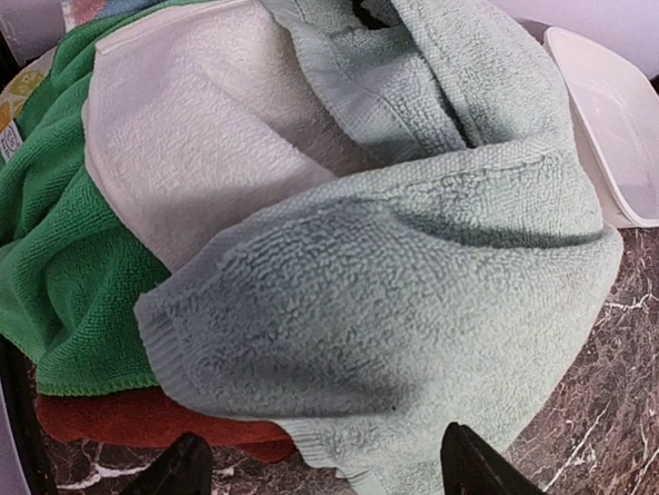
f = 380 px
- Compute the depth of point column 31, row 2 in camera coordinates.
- 21.1 cm.
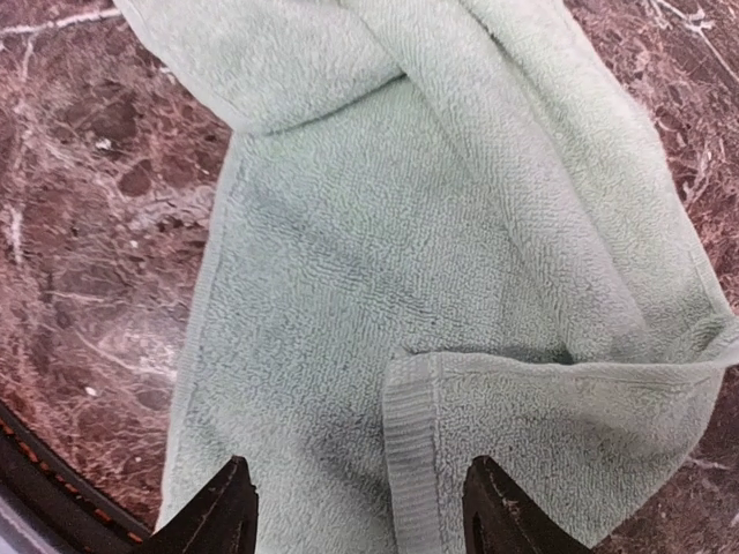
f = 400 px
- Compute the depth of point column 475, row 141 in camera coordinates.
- 11.3 cm.
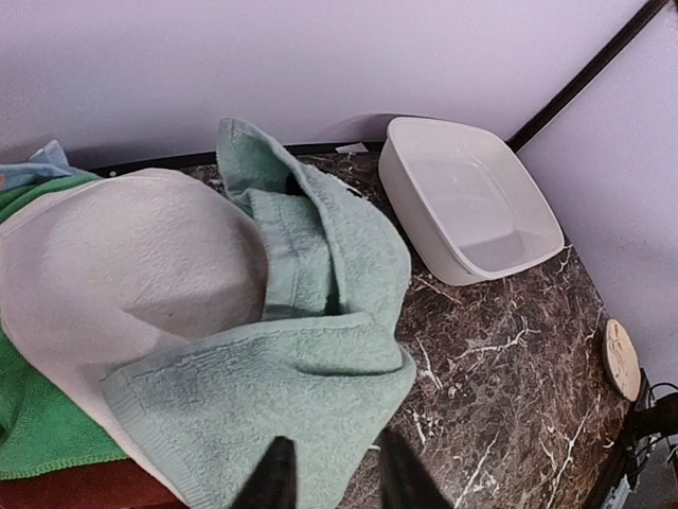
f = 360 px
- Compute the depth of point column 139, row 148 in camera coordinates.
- 38.0 cm.
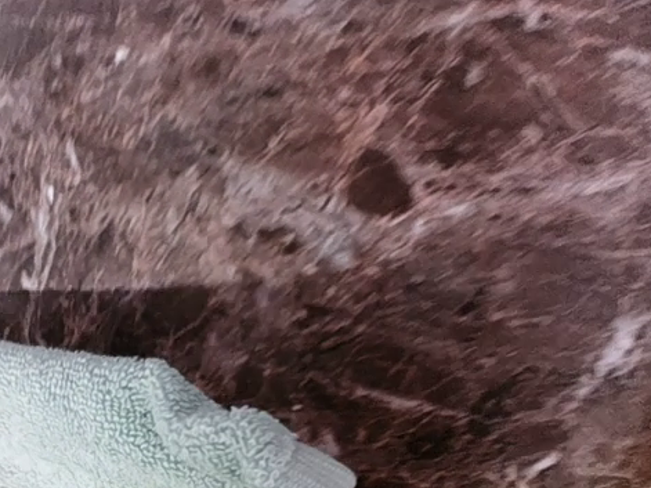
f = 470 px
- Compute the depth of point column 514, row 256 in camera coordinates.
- 11.1 cm.
